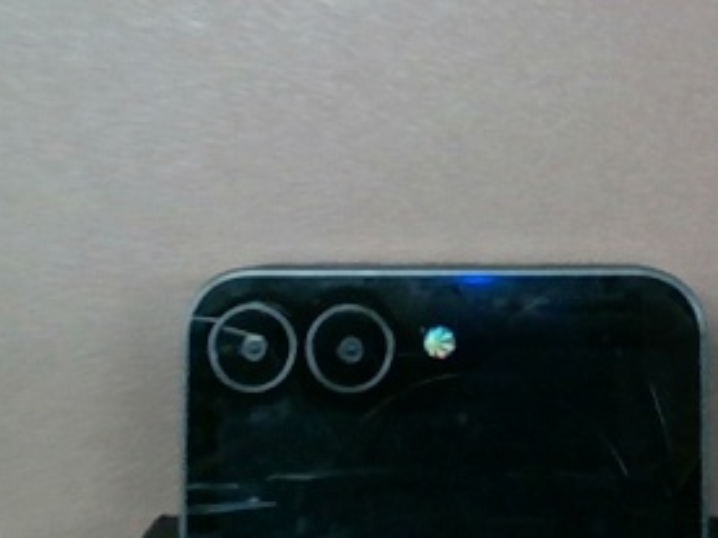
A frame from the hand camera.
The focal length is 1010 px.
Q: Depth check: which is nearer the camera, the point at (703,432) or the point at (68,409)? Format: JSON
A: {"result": "point at (703,432)"}
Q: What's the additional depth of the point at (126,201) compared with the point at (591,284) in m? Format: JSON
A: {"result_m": 0.024}
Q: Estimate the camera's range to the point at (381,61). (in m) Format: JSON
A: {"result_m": 0.160}
